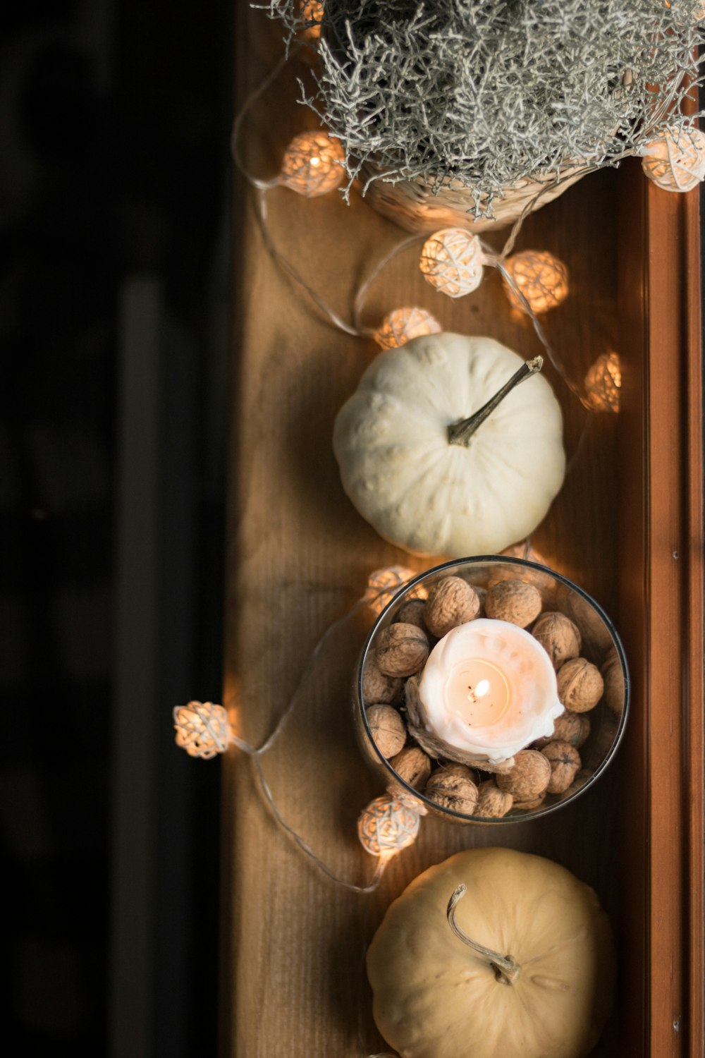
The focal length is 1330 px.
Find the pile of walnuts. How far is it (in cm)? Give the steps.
Location: (434, 761)
Edge pixels: (379, 632), (589, 774)
Size in the image = sqrt((589 - 379)^2 + (774 - 632)^2) = 254 px
Physical size: about 14.1 cm
Distance from the camera = focal length * physical size / size in the image = 1330 * 14.1 / 254 = 73.8 cm
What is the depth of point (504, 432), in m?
0.780
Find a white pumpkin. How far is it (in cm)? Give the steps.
Location: (443, 470)
Edge pixels: (350, 398), (553, 497)
Size in the image = sqrt((553 - 350)^2 + (497 - 398)^2) = 226 px
Physical size: about 13.3 cm
Distance from the camera = focal length * physical size / size in the image = 1330 * 13.3 / 226 = 78.3 cm
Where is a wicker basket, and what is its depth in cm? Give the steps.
Location: (457, 201)
Edge pixels: (369, 203), (586, 169)
Size in the image = sqrt((586 - 369)^2 + (203 - 169)^2) = 220 px
Physical size: about 13.0 cm
Distance from the camera = focal length * physical size / size in the image = 1330 * 13.0 / 220 = 78.6 cm
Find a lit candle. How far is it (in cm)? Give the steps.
Location: (489, 690)
Edge pixels: (444, 636), (534, 740)
Size in the image = sqrt((534 - 444)^2 + (740 - 636)^2) = 138 px
Physical size: about 7.5 cm
Distance from the camera = focal length * physical size / size in the image = 1330 * 7.5 / 138 = 72.3 cm
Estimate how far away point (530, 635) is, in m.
0.728
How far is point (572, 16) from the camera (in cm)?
65.7
